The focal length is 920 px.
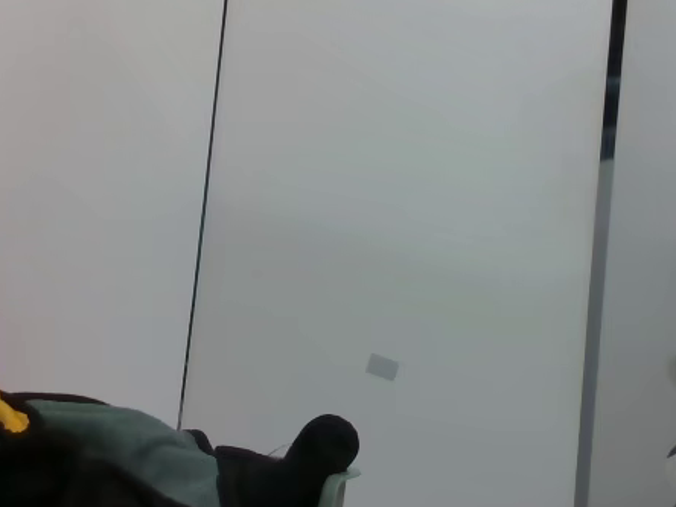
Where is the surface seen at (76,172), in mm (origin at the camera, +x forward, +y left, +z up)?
(775, 212, 65)

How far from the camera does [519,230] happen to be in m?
0.903

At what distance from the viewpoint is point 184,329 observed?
93.0 centimetres

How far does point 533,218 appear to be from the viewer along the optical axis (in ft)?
2.961

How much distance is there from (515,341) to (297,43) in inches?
14.50

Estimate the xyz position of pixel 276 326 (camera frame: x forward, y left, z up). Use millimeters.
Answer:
(911, 60, -72)

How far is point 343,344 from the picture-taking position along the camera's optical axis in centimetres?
90.3

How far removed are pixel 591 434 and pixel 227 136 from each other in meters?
0.458

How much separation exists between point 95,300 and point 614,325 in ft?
1.571

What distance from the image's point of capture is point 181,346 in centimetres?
93.0

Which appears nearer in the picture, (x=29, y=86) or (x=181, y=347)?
(x=29, y=86)

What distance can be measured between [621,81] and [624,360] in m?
0.272

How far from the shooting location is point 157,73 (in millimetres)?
901

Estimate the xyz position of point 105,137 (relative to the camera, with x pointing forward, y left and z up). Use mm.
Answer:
(821, 199, 99)

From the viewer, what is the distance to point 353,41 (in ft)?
3.081

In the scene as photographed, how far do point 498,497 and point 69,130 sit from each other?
0.508 metres

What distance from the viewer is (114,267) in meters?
0.845

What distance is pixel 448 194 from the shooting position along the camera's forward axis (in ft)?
2.990

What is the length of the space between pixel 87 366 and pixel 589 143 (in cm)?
51.1
